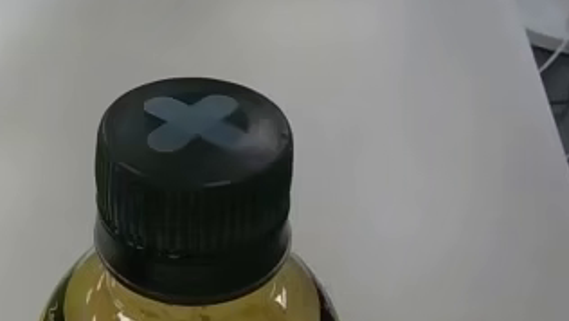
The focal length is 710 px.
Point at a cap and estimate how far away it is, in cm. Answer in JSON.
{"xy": [177, 188], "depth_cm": 9.7}
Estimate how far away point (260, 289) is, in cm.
11.4
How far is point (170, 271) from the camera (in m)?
0.105
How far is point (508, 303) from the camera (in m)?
0.356
